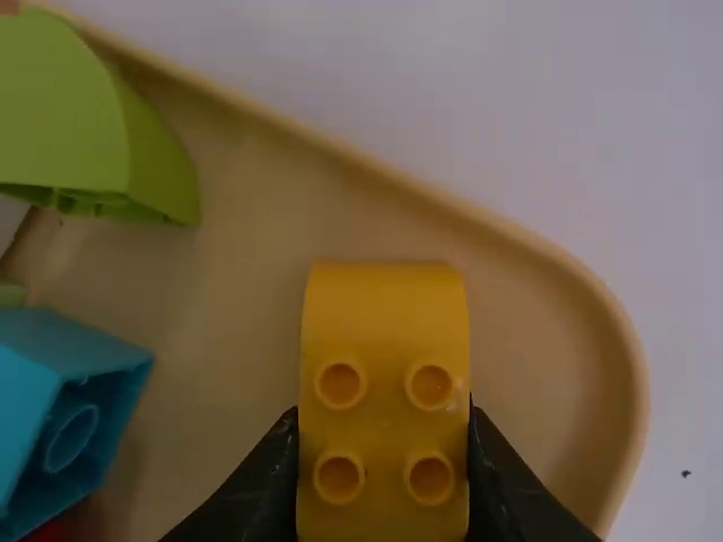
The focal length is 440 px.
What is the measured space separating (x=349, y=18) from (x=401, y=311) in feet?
0.252

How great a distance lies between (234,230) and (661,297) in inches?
4.05

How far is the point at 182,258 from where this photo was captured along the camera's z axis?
104mm

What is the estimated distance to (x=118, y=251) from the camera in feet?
0.342

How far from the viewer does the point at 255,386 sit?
0.102 meters

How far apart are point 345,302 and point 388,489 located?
0.035 metres

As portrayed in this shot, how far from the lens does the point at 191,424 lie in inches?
3.98

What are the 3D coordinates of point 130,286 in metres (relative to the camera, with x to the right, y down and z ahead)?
(-0.057, 0.003, 0.104)

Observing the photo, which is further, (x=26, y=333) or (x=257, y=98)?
(x=257, y=98)

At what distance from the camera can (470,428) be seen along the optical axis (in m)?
0.081

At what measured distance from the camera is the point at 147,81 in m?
0.106

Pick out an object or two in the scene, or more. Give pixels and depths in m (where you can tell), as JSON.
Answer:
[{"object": "green block", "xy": [159, 158], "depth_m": 0.085}, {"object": "yellow block", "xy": [384, 328], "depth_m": 0.083}, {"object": "blue block", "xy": [103, 374]}]

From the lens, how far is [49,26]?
0.251ft

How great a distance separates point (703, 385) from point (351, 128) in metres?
0.103

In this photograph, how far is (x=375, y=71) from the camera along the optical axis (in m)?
0.109

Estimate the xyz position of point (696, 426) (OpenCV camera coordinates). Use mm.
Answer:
(76, 35, 102)
